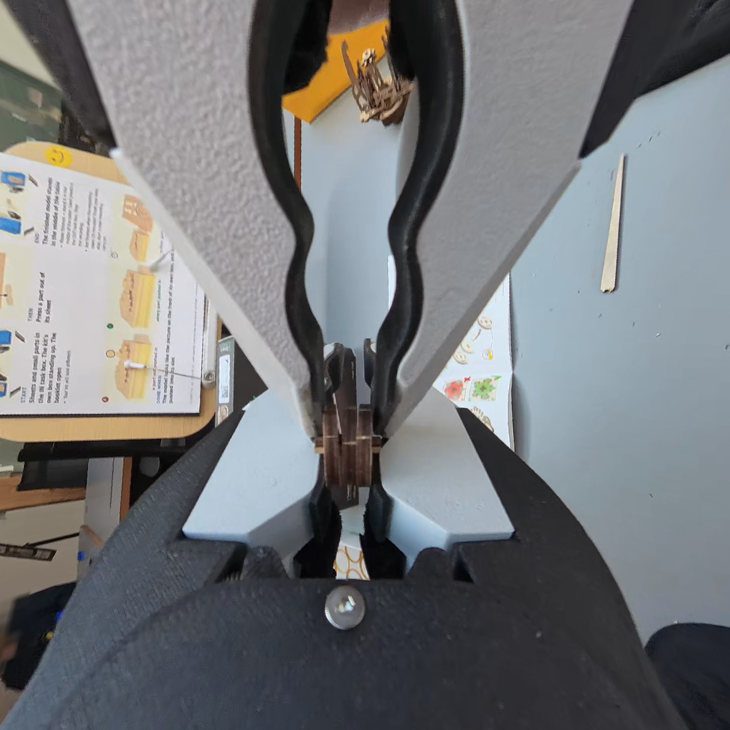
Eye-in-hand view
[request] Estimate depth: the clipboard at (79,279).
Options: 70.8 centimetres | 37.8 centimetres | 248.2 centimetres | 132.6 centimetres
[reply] 37.8 centimetres
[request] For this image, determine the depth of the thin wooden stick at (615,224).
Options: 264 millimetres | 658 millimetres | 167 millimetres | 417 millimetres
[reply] 264 millimetres
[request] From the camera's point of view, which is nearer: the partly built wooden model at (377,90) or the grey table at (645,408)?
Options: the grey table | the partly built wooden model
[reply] the grey table
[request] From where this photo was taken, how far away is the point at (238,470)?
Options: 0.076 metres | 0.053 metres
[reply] 0.076 metres
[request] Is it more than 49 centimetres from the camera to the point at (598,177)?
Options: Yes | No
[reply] No
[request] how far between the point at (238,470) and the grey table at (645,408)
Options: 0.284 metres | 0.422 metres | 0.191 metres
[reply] 0.284 metres
